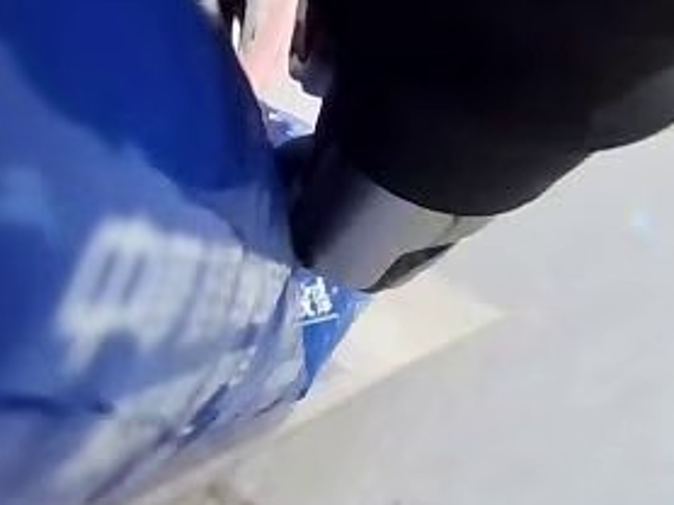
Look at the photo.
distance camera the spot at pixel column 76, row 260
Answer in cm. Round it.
about 5 centimetres
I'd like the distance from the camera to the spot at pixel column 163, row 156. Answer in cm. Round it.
about 6 centimetres
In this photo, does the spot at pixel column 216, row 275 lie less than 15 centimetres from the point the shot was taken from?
yes
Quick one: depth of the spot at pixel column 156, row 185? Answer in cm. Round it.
about 6 centimetres
